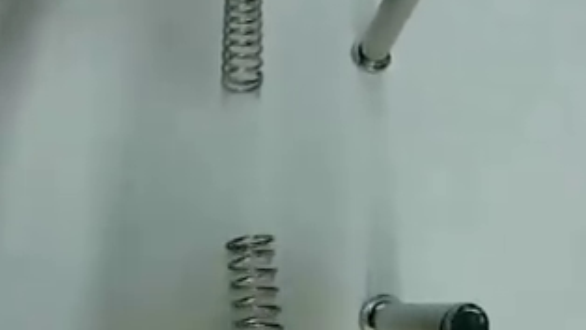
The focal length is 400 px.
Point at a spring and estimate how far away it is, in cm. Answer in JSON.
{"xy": [254, 299], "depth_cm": 12.7}
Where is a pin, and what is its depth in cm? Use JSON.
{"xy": [426, 323], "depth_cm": 8.3}
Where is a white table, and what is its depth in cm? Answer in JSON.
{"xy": [572, 123], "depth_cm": 15.2}
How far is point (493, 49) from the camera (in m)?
0.16
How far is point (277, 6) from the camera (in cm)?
16.1
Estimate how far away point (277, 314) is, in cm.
12.6
